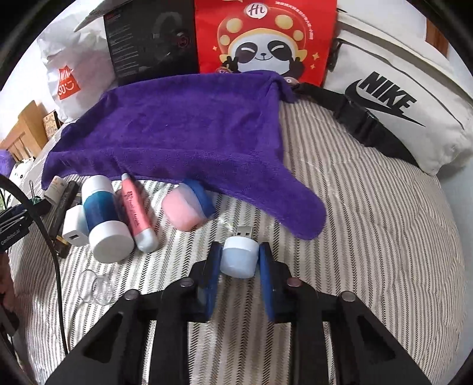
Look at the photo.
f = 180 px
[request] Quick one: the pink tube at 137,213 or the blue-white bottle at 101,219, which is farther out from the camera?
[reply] the pink tube
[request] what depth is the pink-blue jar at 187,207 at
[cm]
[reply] 12.7 cm
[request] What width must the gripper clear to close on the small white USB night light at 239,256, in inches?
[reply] 0.9 in
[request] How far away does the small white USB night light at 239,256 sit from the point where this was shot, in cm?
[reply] 10.7 cm
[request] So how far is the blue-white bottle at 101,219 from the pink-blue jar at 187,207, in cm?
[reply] 6.7 cm
